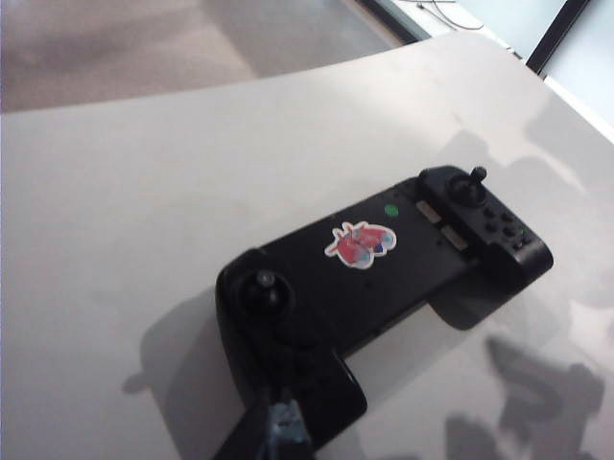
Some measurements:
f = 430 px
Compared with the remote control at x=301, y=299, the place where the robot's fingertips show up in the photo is lower.
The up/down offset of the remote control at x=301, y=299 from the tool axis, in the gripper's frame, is 3 in down.
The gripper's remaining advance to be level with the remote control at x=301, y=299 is 5 in.
